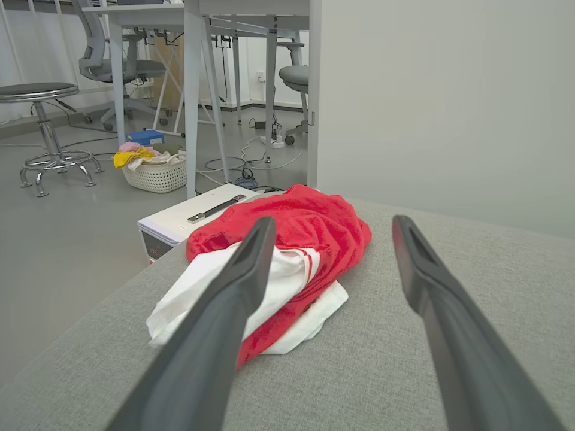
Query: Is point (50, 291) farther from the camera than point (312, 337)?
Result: Yes.
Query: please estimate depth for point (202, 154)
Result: 191.0 centimetres.
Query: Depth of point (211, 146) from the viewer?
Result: 207.4 centimetres.
